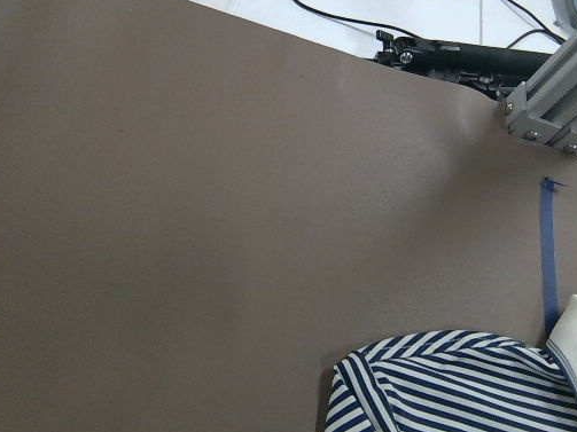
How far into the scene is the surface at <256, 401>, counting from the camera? 26.4 cm.
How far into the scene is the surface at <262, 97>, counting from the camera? 34.4 cm.
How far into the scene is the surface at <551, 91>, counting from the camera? 33.9 cm.
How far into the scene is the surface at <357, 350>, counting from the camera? 28.6 cm.
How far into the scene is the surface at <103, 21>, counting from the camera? 34.1 cm.
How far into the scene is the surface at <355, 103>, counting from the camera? 36.0 cm.
